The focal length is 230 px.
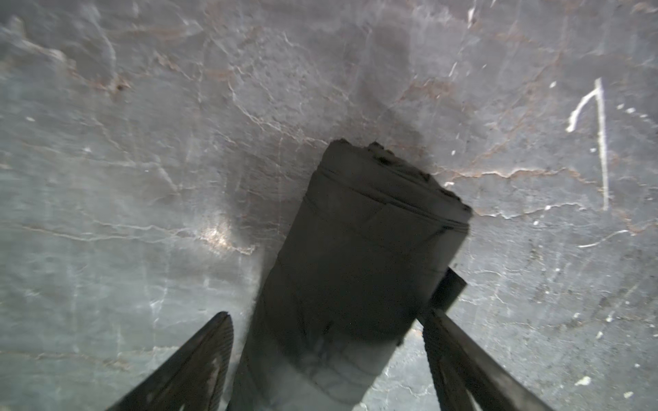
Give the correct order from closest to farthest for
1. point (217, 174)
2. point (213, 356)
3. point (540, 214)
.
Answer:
point (213, 356) → point (217, 174) → point (540, 214)

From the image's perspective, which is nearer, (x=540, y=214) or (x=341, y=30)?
(x=341, y=30)

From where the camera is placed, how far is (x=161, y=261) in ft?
0.35

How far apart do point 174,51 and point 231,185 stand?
0.05 meters

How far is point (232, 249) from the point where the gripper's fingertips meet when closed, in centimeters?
5.4

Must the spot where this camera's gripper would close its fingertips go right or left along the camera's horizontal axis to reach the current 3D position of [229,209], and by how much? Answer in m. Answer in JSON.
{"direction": "left", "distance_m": 0.045}

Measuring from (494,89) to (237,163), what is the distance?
0.12 metres

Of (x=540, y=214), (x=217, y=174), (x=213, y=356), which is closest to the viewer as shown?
(x=213, y=356)

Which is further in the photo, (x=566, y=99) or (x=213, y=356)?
(x=566, y=99)

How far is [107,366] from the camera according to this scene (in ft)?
0.38

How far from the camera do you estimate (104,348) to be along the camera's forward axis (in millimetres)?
112

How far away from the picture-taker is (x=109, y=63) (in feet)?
0.28

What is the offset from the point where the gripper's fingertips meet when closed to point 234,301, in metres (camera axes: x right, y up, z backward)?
(-0.047, 0.001, -0.020)

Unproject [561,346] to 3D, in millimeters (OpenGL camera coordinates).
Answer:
(159, -96, -156)

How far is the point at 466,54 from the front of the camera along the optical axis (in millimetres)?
102

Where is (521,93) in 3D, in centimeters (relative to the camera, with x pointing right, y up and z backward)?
(9.3, 4.6, -11.0)

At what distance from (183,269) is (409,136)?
121 mm

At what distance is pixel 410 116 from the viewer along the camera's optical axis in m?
0.10

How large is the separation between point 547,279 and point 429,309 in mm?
105

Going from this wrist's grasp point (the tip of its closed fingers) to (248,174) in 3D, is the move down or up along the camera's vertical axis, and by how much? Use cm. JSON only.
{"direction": "up", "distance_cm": 6.0}

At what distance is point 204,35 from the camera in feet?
0.29

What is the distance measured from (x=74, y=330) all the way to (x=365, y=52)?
0.18m

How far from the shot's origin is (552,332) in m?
0.15

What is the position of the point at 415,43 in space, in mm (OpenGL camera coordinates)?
(37, 61, -98)

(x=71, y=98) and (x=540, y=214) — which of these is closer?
(x=71, y=98)

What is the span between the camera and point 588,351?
0.16m

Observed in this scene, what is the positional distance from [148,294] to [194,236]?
1.40 inches
